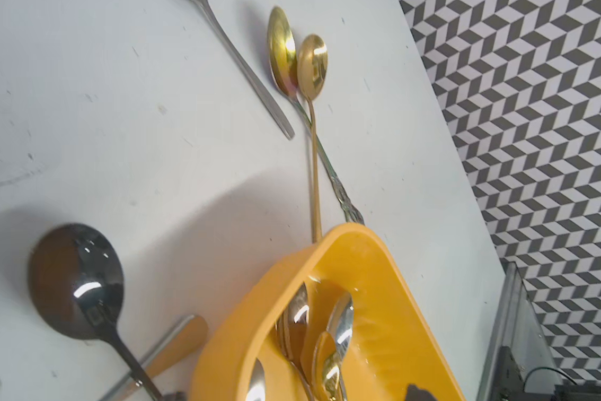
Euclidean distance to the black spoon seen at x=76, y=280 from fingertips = 11 centimetres
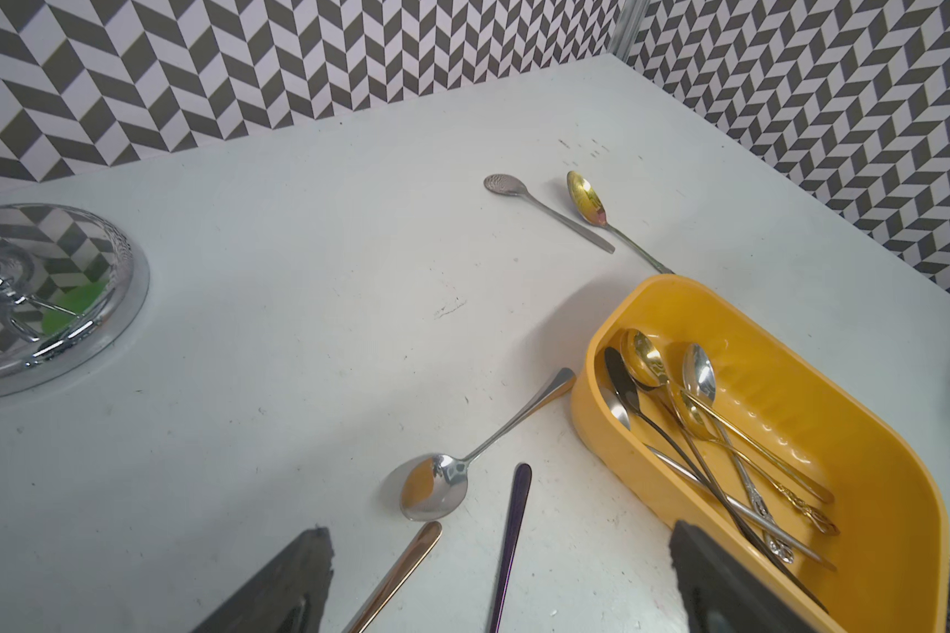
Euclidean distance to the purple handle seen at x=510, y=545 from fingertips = 17 centimetres
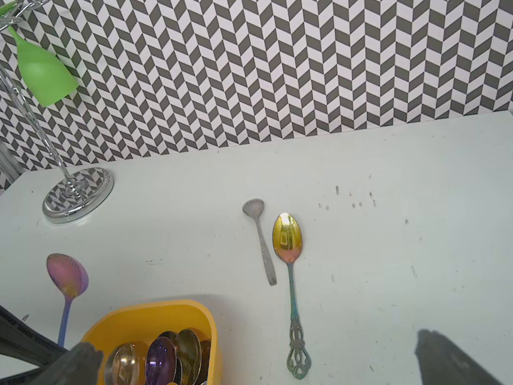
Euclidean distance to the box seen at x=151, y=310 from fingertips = 32 centimetres
